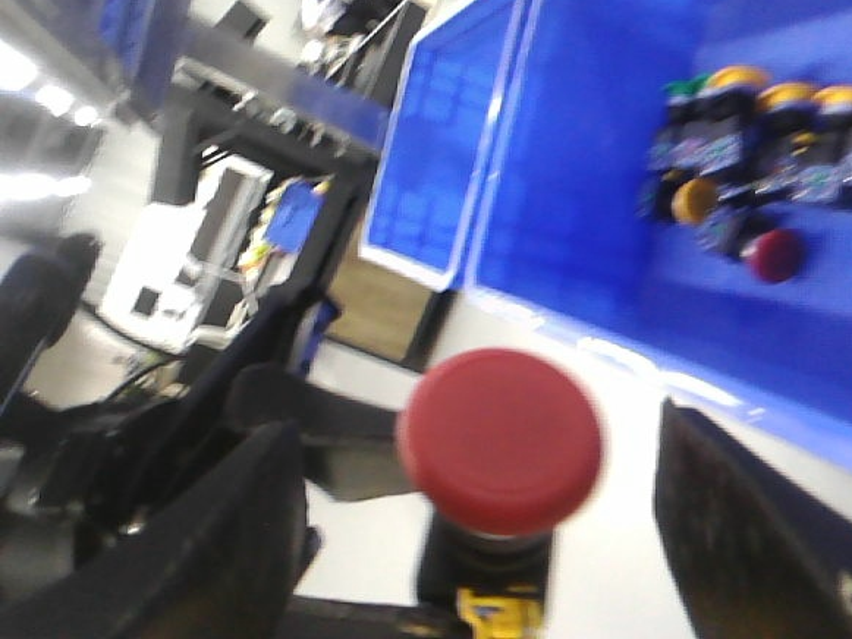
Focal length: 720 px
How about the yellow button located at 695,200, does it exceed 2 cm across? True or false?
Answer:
true
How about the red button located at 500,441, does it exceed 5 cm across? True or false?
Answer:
false
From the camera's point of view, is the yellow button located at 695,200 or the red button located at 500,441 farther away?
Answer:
yellow button
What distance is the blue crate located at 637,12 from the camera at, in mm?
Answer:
634
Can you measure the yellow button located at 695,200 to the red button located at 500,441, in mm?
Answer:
488
